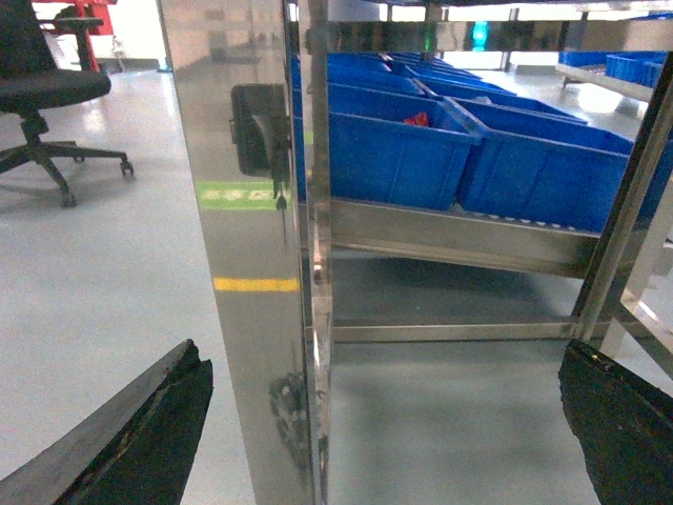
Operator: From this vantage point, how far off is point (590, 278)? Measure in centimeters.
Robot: Roughly 87.1 centimeters.
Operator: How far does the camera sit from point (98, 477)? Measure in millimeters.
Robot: Roughly 63 millimeters from the viewpoint.
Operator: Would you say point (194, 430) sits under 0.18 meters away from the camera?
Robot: yep
